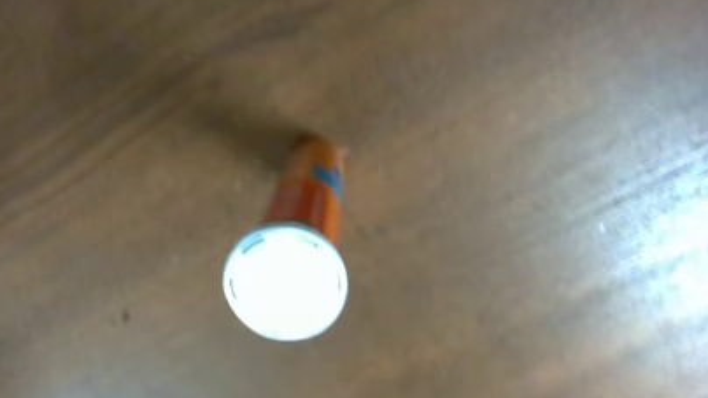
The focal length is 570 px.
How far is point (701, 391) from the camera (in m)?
0.321
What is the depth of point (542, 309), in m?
0.306
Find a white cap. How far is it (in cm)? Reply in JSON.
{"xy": [284, 267], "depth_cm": 16.0}
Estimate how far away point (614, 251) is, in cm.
29.1
